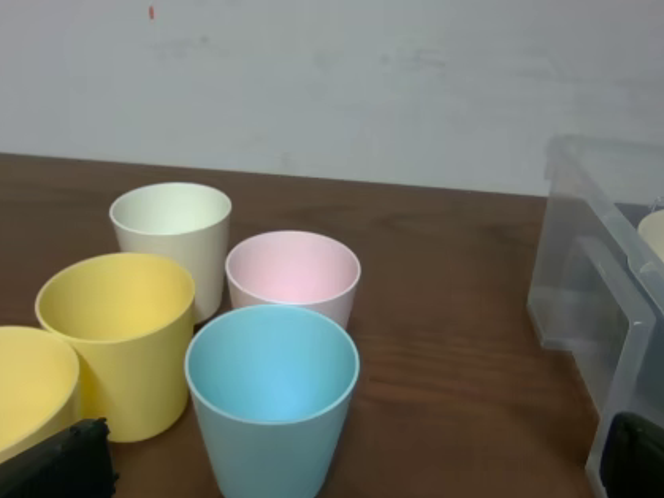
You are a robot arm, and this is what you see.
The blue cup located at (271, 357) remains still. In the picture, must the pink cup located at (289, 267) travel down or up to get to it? Down
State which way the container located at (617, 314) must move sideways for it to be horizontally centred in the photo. Left
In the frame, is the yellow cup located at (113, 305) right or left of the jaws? Left
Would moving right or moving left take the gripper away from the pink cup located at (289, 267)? Right
